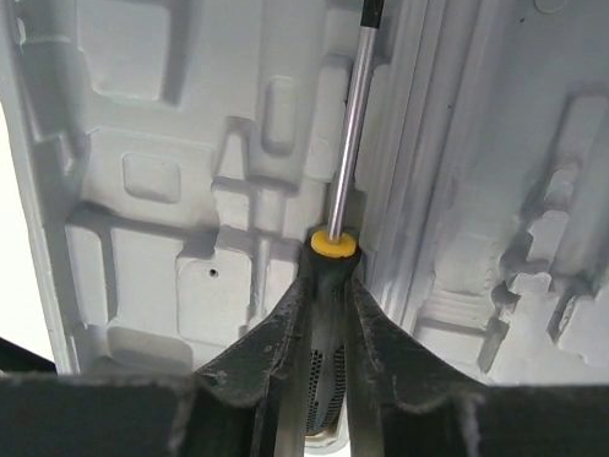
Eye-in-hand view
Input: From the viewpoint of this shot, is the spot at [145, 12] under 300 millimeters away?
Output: yes
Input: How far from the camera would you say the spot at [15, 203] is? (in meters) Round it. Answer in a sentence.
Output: Seen from the camera, the spot at [15, 203] lies at a depth of 0.19 meters.
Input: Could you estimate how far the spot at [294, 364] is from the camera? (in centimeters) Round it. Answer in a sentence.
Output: The distance from the camera to the spot at [294, 364] is 8 centimeters.
